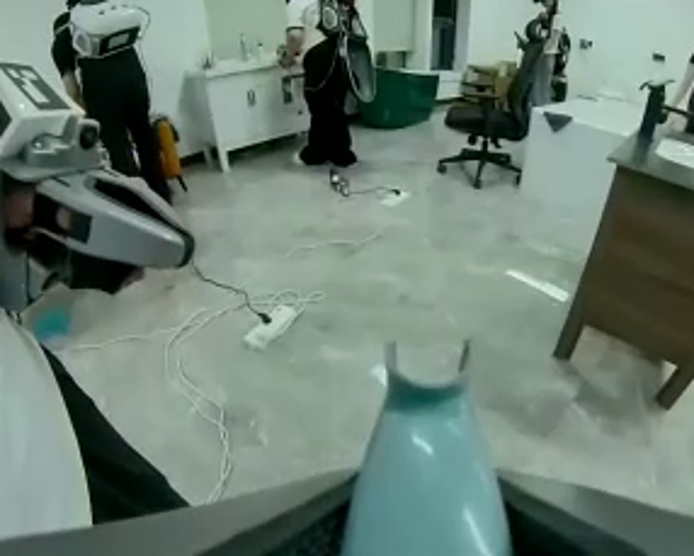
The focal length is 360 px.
How far off is the spot at pixel (185, 163) from the office chair @ (486, 129)? Report lengths in centimeters. Just the number.
=> 253
Where along the depth axis is the spot at pixel (552, 387), counting from the camera? Report lengths in centimeters. Just the number.
=> 106
Give the pixel coordinates of a desk.
=> (675, 256)
quick q: the spot at pixel (496, 178) under 100 cm from the cam? (Y/N)
=> N
